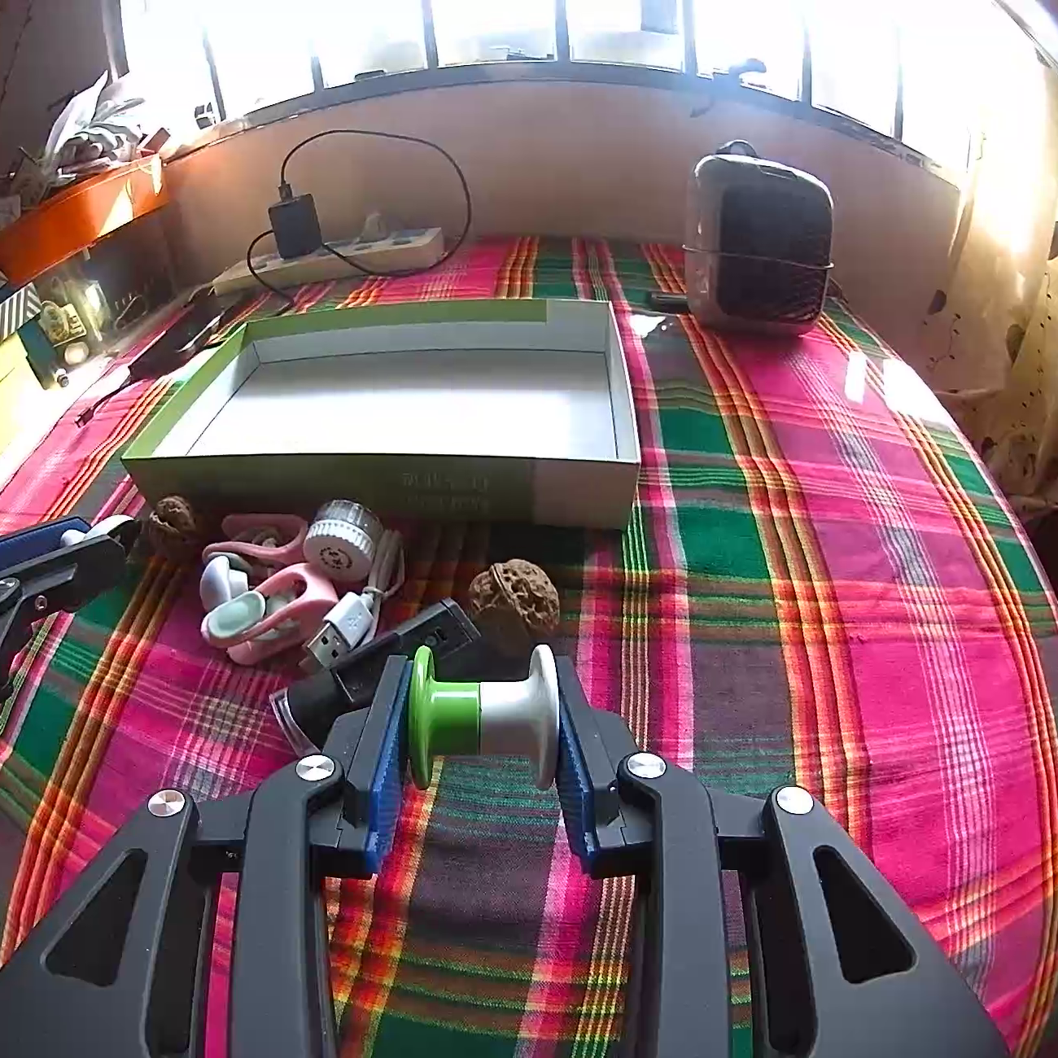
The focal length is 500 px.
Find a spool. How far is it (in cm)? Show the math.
Position in the image: (452, 718)
Edge pixels: (408, 716), (558, 716)
Size in the image = 558 - 408 = 150 px
Actual size: about 3.0 cm
Distance from the camera = focal length * actual size / size in the image = 500 * 3.0 / 150 = 10.0 cm
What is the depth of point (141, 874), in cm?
5.1
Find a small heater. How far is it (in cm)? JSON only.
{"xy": [759, 222], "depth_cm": 23.7}
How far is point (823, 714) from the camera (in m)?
0.13
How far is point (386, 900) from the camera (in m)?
0.11
